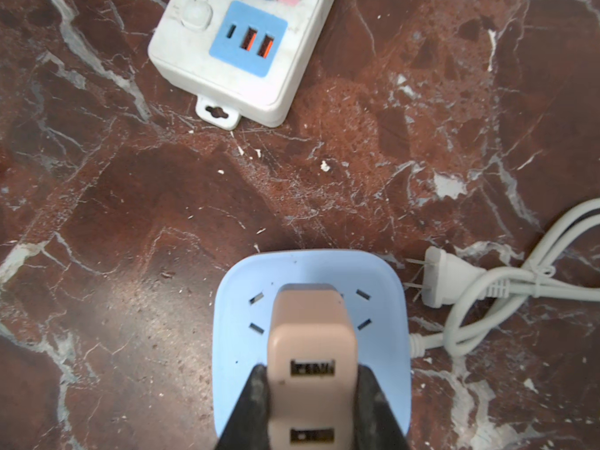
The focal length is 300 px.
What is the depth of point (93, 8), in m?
0.197
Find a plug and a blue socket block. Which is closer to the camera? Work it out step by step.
Plug: pixel (311, 332), depth ~ 8.4 cm
Blue socket block: pixel (249, 37), depth ~ 16.7 cm
Compare the depths: 8.4 < 16.7
Closer to the camera: plug
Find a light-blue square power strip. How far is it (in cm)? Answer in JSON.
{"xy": [355, 271], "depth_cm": 15.3}
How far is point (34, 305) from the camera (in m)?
0.178
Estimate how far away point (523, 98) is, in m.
0.195
